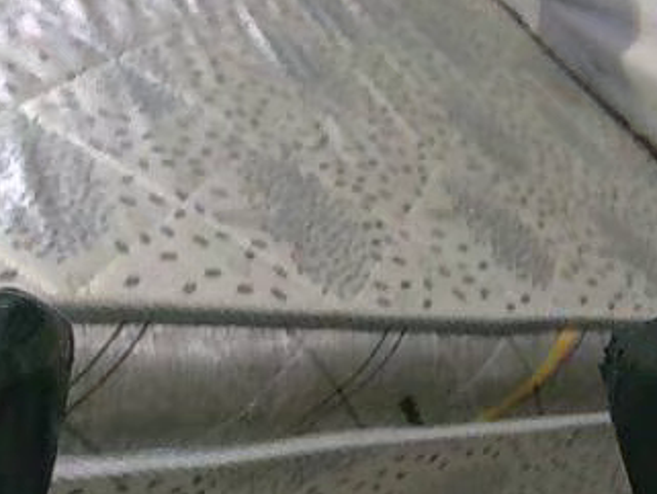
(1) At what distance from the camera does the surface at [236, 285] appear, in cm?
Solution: About 39.2 cm.
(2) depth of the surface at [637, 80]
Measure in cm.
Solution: About 84.6 cm.
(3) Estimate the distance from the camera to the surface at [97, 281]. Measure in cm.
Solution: About 35.3 cm.
